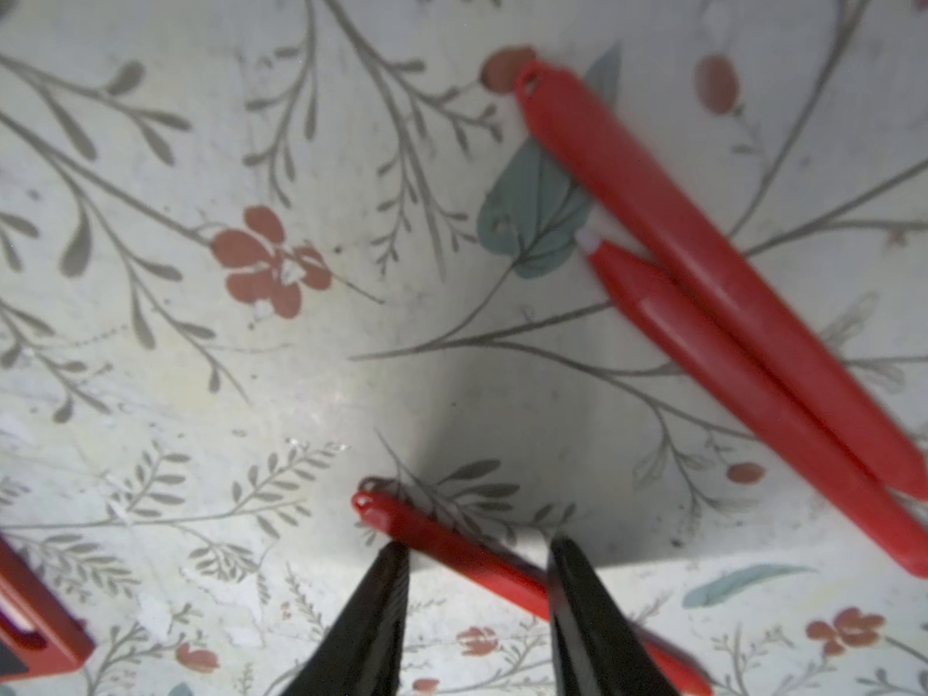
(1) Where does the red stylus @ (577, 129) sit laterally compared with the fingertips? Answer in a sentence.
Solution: Laterally, the red stylus @ (577, 129) lies away from the gripper tips by 0.013 meters to the right.
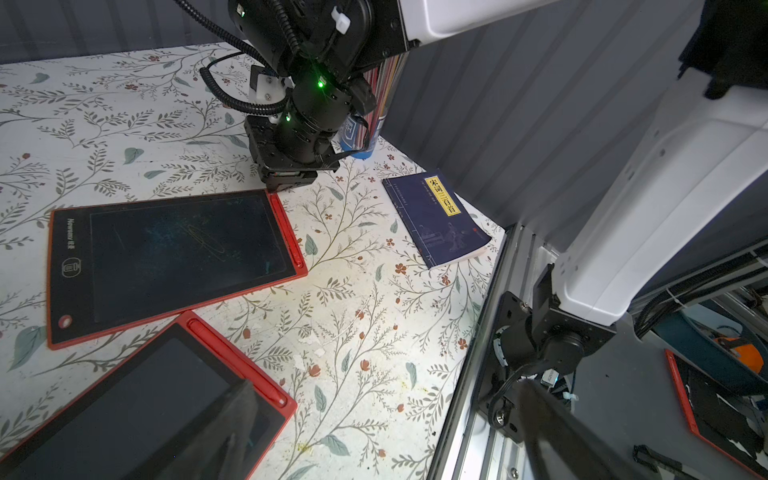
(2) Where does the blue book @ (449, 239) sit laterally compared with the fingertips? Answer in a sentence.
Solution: Laterally, the blue book @ (449, 239) lies away from the gripper tips by 0.112 meters to the right.
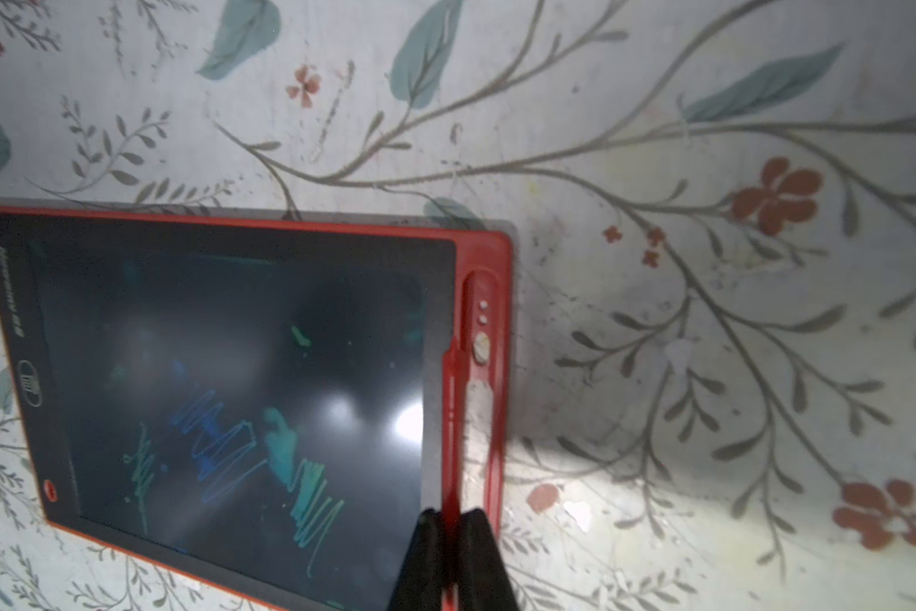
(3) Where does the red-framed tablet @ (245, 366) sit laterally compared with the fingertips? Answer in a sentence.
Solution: Laterally, the red-framed tablet @ (245, 366) lies away from the gripper tips by 0.074 meters to the left.
